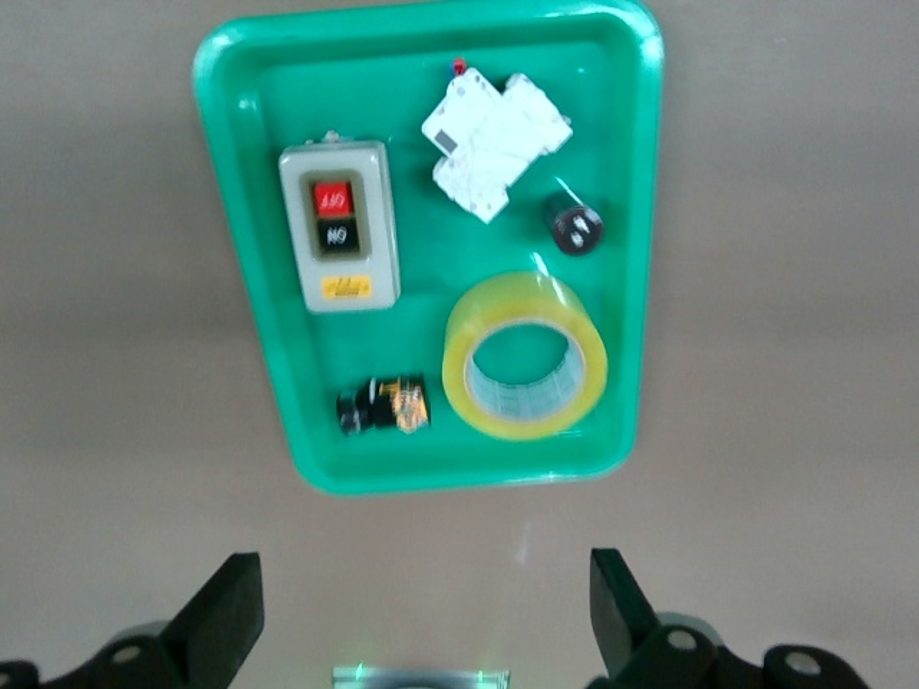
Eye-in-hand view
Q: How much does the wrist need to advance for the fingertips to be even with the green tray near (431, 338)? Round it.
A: 10 inches
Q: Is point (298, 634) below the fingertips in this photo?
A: yes
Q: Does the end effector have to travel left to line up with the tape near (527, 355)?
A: no
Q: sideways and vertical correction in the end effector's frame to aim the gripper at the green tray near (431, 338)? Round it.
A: left: 1 inch and up: 2 inches
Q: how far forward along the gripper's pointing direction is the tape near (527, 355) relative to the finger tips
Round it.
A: 10 inches
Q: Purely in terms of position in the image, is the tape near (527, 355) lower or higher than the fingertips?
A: higher
